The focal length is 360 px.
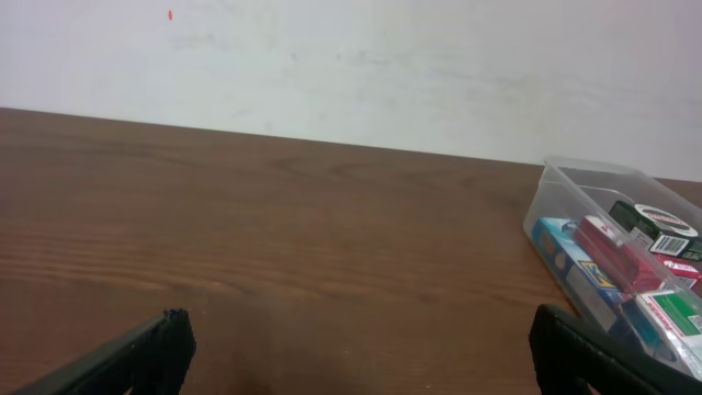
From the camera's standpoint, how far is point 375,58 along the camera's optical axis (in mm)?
546

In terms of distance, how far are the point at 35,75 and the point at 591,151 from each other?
93.6cm

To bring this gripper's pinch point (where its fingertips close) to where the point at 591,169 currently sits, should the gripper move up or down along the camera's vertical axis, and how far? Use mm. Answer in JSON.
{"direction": "up", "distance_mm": 68}

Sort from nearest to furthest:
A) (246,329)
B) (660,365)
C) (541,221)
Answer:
1. (660,365)
2. (246,329)
3. (541,221)

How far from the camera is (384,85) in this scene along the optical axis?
56.9cm

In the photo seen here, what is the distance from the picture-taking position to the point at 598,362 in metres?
0.069

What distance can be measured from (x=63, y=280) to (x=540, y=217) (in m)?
0.489

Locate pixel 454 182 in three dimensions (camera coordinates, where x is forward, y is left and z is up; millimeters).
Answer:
(555, -157, 24)

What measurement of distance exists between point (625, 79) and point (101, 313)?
2.541 feet

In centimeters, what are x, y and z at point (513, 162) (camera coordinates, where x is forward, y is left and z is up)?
(65.5, -29.6, 6.5)

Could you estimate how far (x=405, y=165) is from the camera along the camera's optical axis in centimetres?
58.0

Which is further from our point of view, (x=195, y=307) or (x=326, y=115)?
(x=326, y=115)

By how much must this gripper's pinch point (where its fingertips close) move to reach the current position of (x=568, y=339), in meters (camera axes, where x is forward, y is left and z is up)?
(-0.017, -0.049, 0.002)

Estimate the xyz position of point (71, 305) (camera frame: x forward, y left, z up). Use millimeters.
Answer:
(276, 221, -84)

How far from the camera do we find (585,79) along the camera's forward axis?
58.2 centimetres

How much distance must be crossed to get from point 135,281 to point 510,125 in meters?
0.591

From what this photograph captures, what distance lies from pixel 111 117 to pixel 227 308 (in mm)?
457

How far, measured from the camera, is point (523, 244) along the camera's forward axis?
0.438 m

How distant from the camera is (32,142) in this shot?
0.480m

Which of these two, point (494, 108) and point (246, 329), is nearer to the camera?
point (246, 329)

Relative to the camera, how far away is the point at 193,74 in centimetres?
54.3

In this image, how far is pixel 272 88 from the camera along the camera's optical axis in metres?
0.561

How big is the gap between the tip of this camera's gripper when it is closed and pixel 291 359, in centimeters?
19.6

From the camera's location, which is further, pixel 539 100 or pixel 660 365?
pixel 539 100

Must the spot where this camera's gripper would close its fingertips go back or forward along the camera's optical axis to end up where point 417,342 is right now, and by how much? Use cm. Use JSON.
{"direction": "forward", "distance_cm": 19.9}

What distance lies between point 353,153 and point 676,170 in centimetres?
63.8

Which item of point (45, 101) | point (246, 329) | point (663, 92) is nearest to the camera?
point (246, 329)
